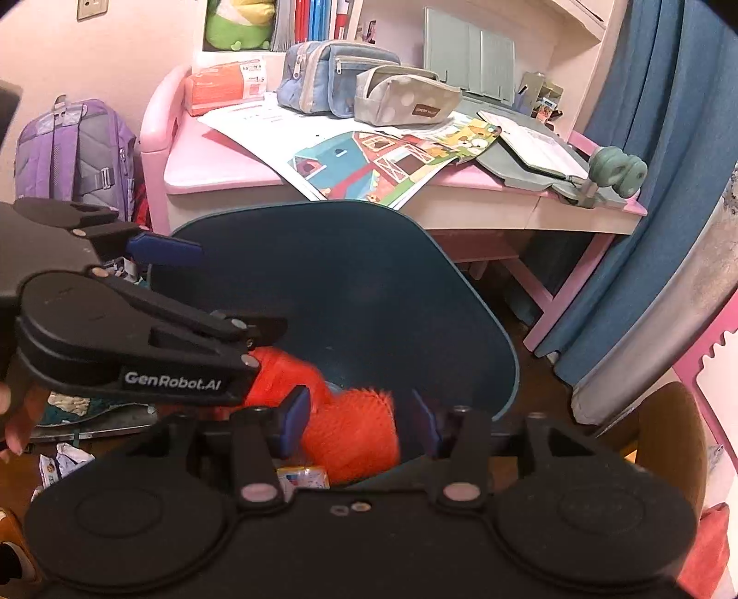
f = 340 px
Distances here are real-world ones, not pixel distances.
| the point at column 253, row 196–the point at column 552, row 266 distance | 108 centimetres |
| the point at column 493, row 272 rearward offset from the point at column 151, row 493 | 133 centimetres |
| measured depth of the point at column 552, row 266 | 107 centimetres |
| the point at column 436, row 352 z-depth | 29 centimetres |
